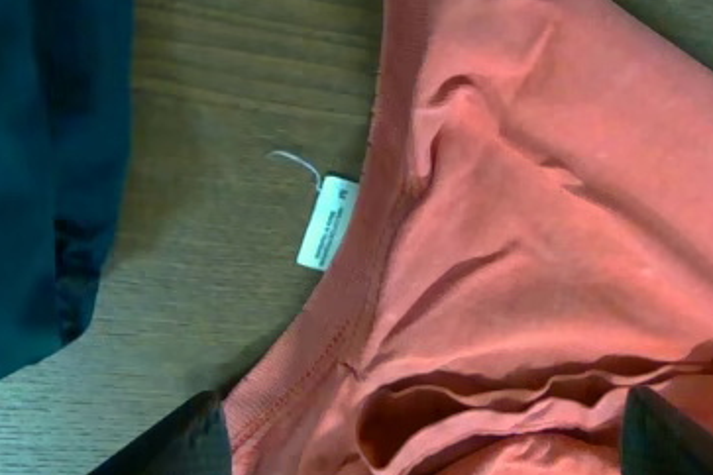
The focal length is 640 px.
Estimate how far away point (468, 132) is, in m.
0.195
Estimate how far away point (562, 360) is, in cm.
22.4
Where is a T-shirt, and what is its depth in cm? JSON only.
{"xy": [609, 238], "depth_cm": 21.2}
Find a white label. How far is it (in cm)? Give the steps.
Pixel: (338, 195)
Edges: (313, 267), (343, 180)
Size in pixels = √((343 − 313)² + (267 − 180)²) = 92 px
Physical size ≈ 3.1 cm
Distance = focal length × physical size / size in pixels = 640 × 3.1 / 92 = 21.6 cm
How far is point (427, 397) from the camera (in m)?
0.219
